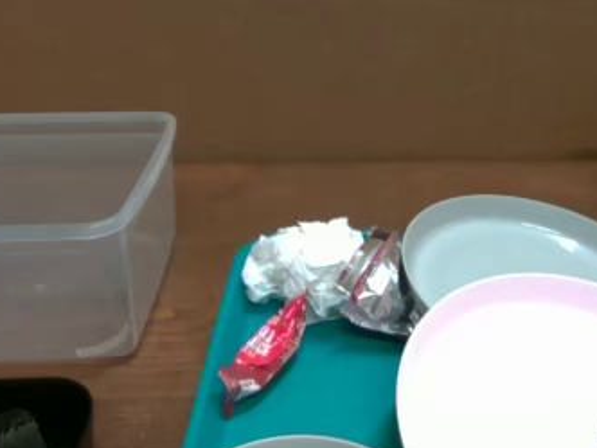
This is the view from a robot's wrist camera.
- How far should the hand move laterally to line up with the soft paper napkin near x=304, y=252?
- 0.011m to the left.
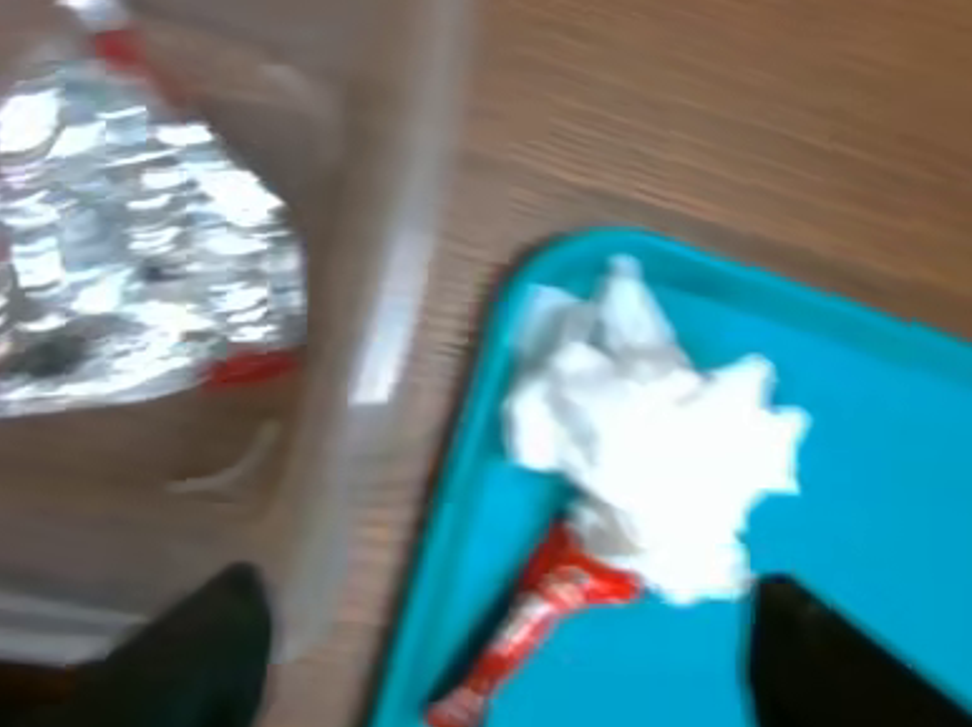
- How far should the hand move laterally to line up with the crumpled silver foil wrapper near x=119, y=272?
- 0.117m to the left.
